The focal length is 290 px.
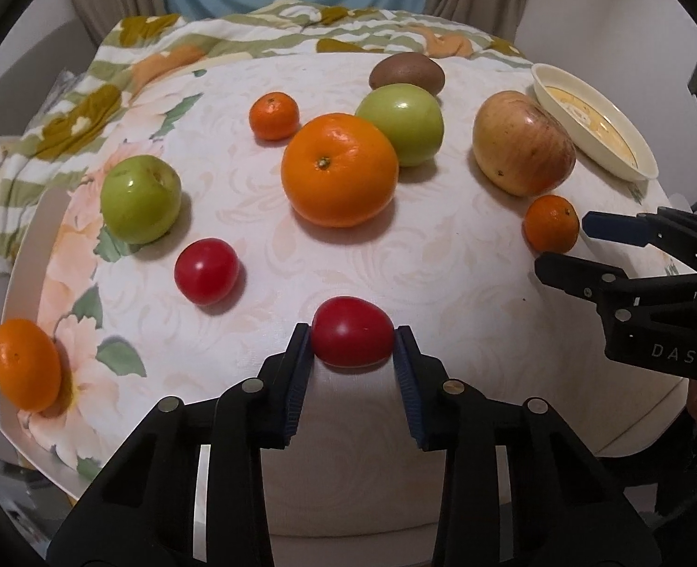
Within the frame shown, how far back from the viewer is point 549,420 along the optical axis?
59 mm

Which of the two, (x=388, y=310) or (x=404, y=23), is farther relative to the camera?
(x=404, y=23)

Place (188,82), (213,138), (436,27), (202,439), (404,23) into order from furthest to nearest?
(436,27) > (404,23) > (188,82) > (213,138) > (202,439)

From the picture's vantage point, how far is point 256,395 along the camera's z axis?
0.076 meters

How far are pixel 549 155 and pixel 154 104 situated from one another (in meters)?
0.353

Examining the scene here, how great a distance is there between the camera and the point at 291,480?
4.01 inches

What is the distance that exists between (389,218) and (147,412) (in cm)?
16.9

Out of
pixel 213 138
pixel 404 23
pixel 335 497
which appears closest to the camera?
pixel 335 497

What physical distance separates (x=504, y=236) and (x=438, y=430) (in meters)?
0.128

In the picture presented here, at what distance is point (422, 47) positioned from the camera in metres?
0.543

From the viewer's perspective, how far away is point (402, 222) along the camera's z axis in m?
0.154

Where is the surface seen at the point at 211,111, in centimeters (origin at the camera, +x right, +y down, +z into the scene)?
(-12.1, -14.6, 19.5)

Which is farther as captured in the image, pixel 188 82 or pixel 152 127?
pixel 188 82

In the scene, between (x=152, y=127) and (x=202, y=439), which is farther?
(x=152, y=127)

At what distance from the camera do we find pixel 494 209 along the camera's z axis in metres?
0.159

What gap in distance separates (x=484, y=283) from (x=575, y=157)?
0.331 feet

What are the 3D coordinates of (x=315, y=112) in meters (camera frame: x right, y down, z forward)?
(-0.026, -0.129, 0.191)

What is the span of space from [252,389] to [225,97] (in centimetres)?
24.9

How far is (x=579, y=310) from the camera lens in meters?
0.134

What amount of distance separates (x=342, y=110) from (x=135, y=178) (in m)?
0.157

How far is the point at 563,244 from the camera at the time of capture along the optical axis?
5.11 inches

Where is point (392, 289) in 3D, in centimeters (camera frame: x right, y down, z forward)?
(2.1, 0.3, 13.9)

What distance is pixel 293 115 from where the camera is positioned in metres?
0.163
